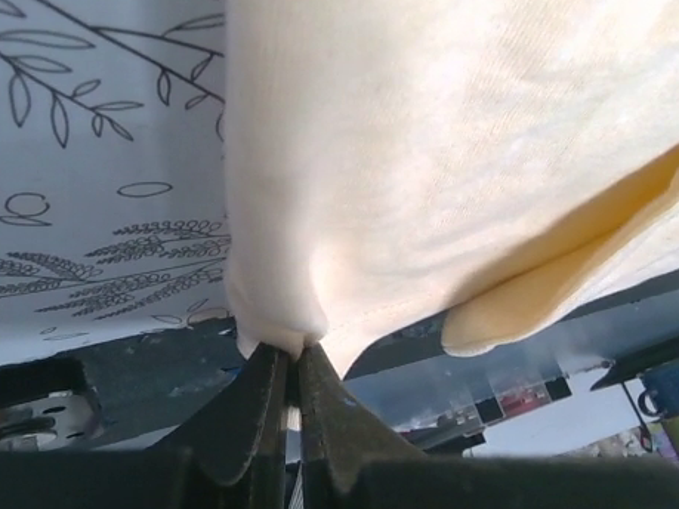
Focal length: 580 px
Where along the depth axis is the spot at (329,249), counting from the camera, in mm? 120mm from the camera.
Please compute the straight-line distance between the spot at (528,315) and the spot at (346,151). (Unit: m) Roughly 0.101m in a straight line.
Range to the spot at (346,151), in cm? Around 9.0cm.
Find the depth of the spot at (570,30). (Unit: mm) Its depth is about 85mm.
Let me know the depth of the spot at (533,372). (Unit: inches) Close to 22.6in.
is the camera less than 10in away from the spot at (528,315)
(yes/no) yes
